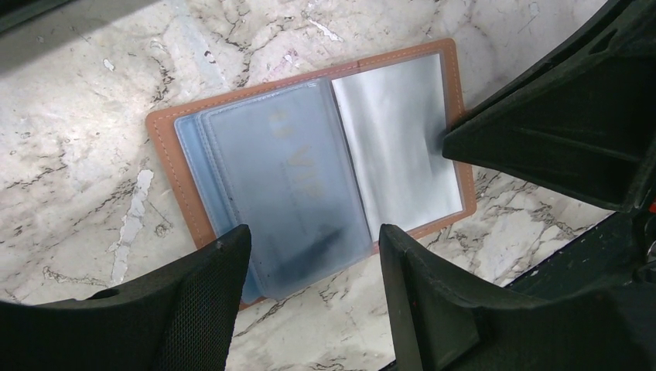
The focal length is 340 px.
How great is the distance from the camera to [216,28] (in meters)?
0.148

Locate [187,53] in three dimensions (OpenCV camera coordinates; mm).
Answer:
(-63, -60, 146)

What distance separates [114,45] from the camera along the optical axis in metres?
0.138

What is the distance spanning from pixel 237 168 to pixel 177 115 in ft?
0.115

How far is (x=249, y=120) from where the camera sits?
5.80 inches

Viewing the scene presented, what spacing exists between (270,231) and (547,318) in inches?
5.17

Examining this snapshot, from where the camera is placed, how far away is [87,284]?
0.153 metres

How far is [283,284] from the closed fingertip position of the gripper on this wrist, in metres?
0.039

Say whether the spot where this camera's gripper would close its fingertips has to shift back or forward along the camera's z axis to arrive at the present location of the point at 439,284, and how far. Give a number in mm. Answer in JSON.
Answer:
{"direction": "back", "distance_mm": 68}

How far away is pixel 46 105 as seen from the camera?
0.443 ft

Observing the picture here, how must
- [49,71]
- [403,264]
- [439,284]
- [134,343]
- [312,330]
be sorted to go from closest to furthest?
1. [134,343]
2. [439,284]
3. [403,264]
4. [49,71]
5. [312,330]

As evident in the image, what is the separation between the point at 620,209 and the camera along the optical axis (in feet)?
0.430

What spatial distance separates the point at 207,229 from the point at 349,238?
71 millimetres

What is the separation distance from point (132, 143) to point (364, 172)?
0.109 meters

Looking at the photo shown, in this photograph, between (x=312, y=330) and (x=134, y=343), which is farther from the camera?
(x=312, y=330)

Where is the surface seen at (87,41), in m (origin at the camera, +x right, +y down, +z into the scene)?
(-0.099, -0.060, 0.135)

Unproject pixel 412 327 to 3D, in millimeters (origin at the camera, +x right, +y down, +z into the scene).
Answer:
(23, 39, 94)

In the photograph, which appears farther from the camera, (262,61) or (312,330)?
(312,330)

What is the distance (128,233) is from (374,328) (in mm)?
148

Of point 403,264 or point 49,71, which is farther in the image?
point 49,71

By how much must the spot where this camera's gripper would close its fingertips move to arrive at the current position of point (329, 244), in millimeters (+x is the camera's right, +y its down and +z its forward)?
(7, 10, 23)

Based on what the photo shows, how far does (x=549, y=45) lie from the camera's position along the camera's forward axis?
0.204 m

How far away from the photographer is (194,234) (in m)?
0.161

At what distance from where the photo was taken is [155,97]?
0.480 feet

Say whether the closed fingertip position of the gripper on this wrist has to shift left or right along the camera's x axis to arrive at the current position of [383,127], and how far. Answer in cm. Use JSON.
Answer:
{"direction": "right", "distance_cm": 3.4}

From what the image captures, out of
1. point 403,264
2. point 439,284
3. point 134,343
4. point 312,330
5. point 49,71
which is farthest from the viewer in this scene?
point 312,330

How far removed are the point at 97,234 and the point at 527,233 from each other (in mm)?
255
